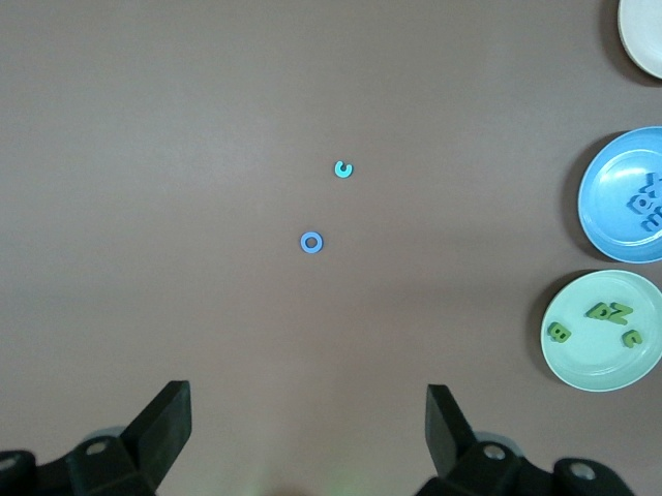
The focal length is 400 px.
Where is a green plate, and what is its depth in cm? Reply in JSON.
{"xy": [592, 357], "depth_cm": 64.1}
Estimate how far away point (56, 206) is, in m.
0.612
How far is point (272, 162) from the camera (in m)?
0.599
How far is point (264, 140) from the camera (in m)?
0.593
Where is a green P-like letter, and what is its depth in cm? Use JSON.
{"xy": [557, 331], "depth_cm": 62.6}
